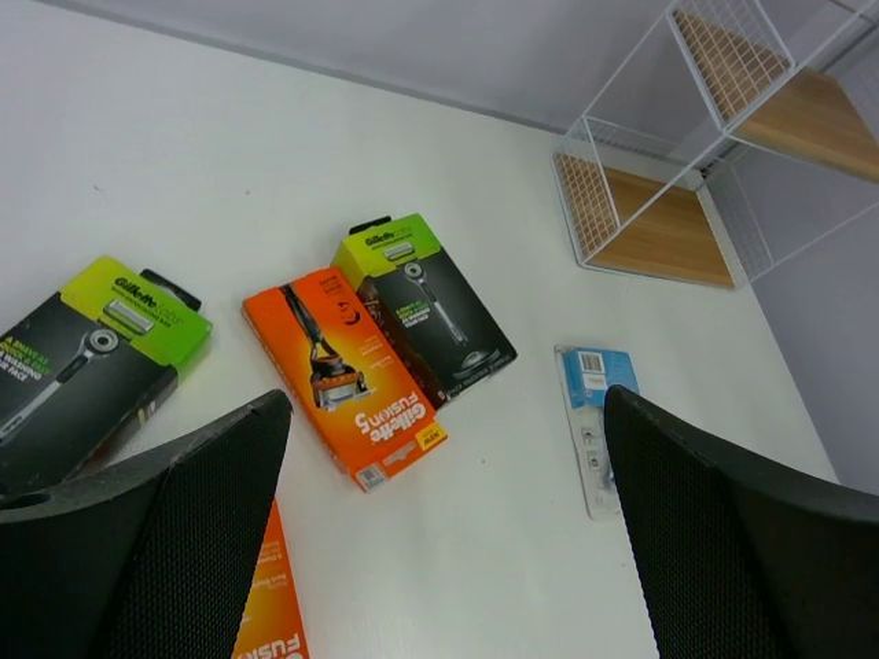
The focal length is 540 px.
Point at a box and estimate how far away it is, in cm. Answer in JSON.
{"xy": [419, 298], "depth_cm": 51.0}
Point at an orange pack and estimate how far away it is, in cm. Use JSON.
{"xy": [269, 632], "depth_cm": 36.8}
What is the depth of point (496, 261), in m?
0.649
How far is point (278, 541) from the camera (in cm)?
39.5
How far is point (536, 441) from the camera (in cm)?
55.8
